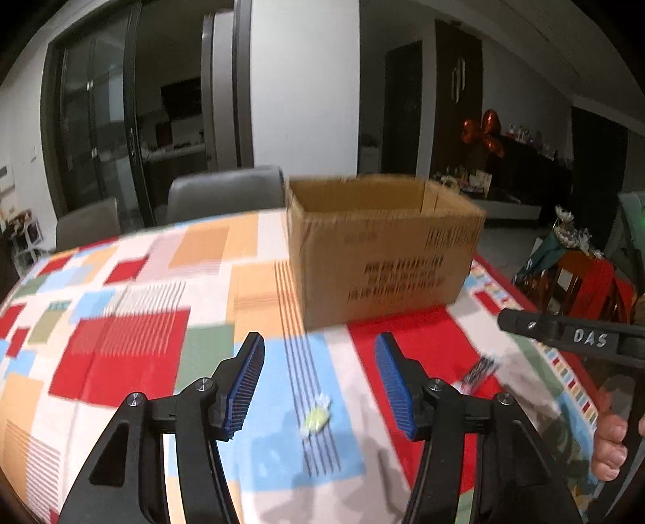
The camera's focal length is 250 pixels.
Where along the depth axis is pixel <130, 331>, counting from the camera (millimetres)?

Roughly 287 millimetres from the viewpoint.

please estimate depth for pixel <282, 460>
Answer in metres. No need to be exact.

Close to 0.17 metres.

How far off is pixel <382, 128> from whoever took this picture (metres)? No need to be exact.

Approximately 3.02 metres.

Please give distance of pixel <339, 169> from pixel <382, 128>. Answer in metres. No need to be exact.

Just about 2.35 metres.

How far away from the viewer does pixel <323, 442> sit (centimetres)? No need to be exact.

19 centimetres, roughly.

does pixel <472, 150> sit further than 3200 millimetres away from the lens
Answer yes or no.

no

